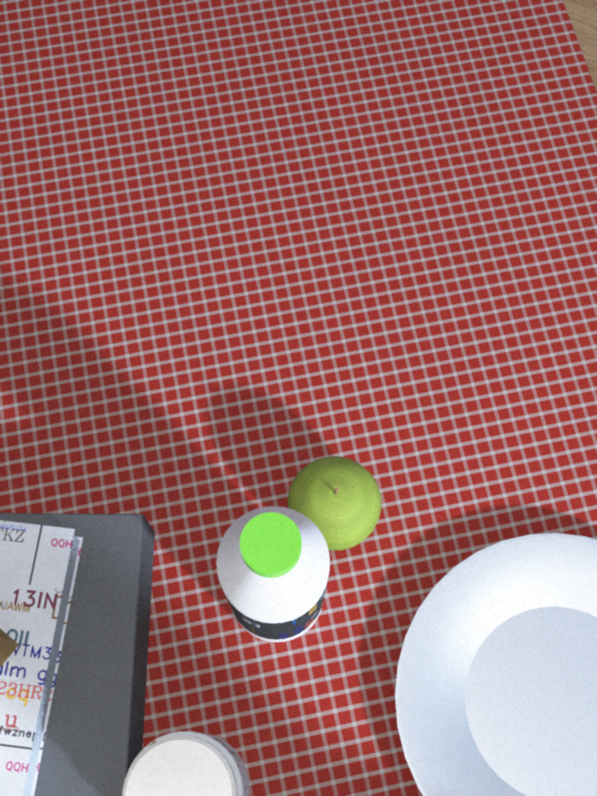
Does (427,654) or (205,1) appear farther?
(205,1)

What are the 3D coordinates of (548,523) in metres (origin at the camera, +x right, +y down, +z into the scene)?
(0.165, 0.083, 0.658)

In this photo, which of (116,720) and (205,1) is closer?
(116,720)

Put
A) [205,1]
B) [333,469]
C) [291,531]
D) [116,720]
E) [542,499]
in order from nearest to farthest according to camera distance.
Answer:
[291,531]
[116,720]
[333,469]
[542,499]
[205,1]

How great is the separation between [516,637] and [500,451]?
123 millimetres

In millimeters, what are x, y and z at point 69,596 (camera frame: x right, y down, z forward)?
(-135, 117, 586)

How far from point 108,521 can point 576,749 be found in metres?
0.317

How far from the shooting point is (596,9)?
3.960ft

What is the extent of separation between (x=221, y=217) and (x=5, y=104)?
0.639ft

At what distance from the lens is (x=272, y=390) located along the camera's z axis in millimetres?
688

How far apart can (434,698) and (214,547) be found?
16.8 cm

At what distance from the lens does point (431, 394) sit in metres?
0.688

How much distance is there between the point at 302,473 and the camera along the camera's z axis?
62.4cm

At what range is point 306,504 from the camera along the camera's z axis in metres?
0.611

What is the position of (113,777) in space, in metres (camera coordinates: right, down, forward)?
(-0.103, 0.211, 0.554)

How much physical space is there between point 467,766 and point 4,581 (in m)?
0.295

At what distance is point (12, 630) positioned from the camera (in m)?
0.556

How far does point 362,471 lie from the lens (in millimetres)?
622

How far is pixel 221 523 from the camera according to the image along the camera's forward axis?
2.157ft

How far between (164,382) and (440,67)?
1.089ft

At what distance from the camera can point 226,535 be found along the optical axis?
1.743 feet

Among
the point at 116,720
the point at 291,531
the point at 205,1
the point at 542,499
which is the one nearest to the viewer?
the point at 291,531
